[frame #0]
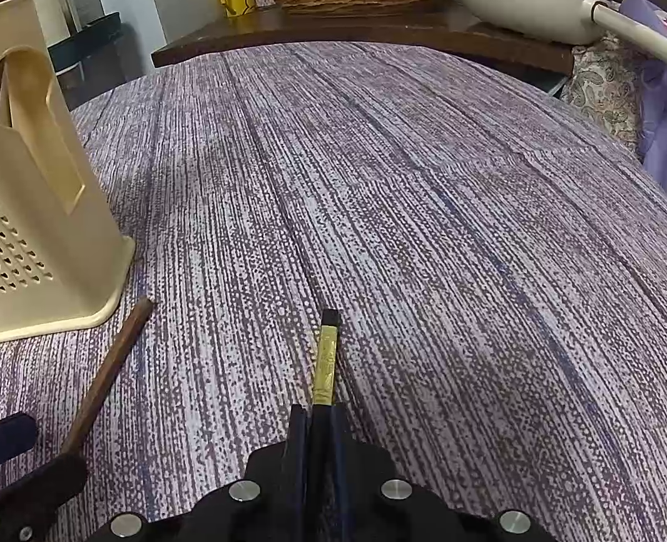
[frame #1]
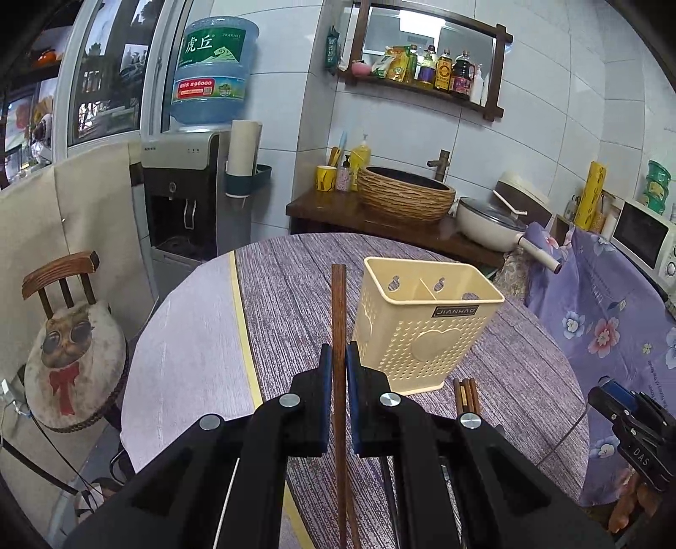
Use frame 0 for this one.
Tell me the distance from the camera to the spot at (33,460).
11.4 cm

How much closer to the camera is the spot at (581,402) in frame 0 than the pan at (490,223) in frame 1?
61.3 cm

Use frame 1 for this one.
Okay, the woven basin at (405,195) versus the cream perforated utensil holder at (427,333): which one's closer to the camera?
the cream perforated utensil holder

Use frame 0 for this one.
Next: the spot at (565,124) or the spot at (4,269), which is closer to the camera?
the spot at (4,269)

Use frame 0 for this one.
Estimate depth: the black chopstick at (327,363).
13.6 cm

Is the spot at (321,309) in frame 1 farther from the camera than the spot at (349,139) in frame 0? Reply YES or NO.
YES

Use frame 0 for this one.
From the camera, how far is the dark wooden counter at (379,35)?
53.5 cm

